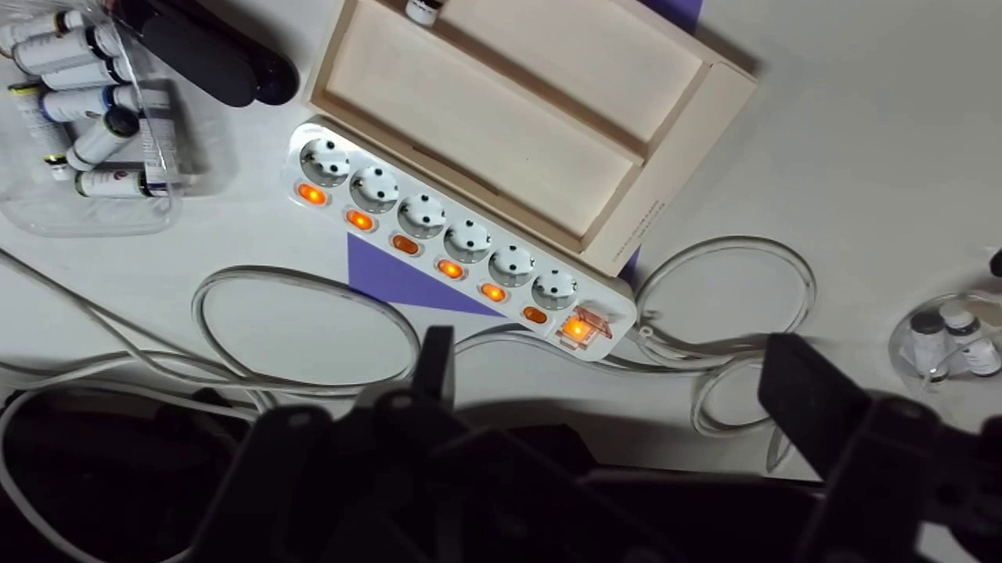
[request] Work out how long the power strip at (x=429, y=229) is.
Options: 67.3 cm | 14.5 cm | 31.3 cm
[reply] 31.3 cm
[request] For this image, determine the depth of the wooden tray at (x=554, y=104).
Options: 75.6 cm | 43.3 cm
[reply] 43.3 cm
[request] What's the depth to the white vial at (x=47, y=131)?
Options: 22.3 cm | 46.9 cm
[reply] 46.9 cm
